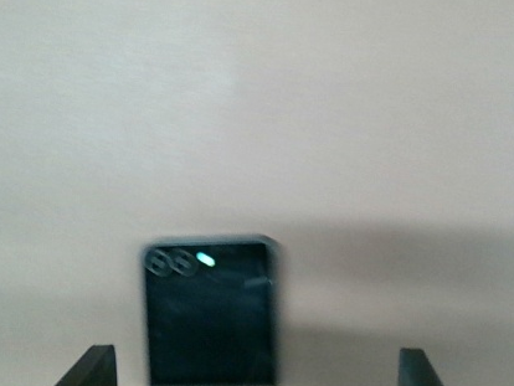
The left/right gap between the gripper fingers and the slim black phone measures 35 mm left.
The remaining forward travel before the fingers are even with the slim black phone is 100 mm.
